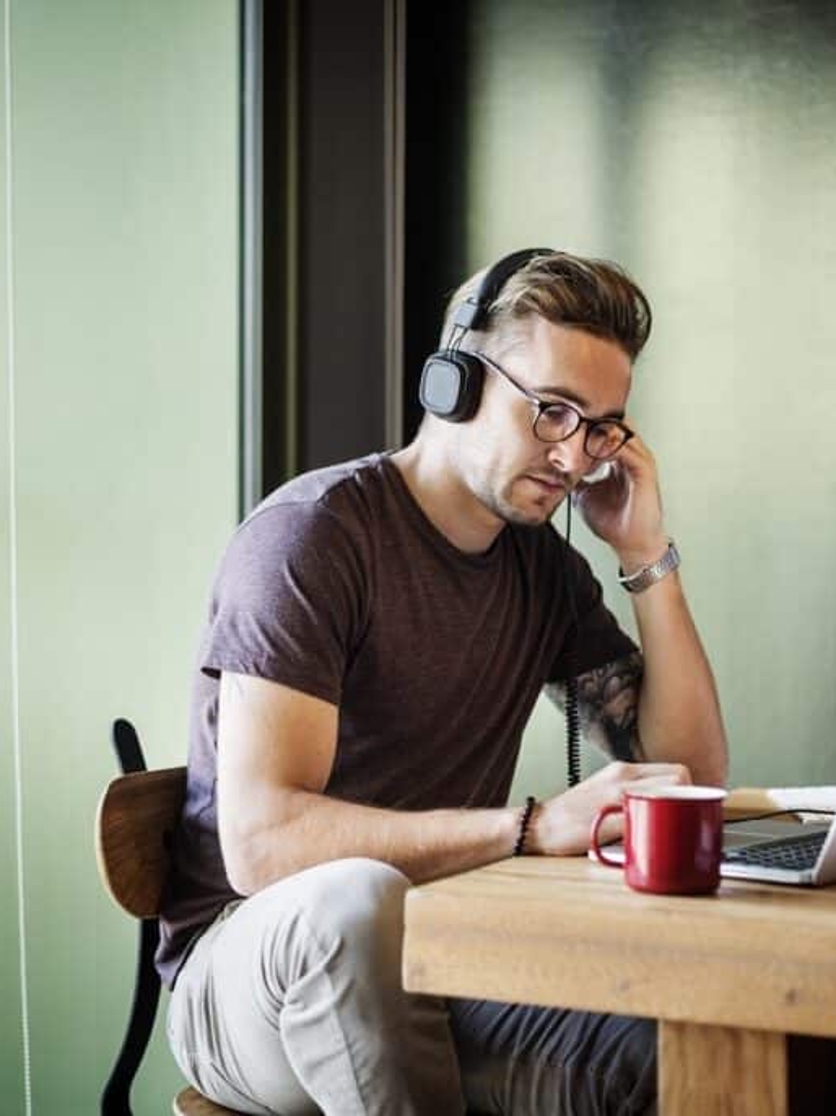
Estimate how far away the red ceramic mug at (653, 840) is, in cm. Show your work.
Edge pixels: (591, 842), (723, 841)
Physical size ≈ 9.6 cm
Size in the image = √((723 - 591)² + (842 - 841)²) = 132 px
Focal length ≈ 1630 px
Distance from the camera = focal length · physical size / size in the image = 1630 · 9.6 / 132 = 118.5 cm
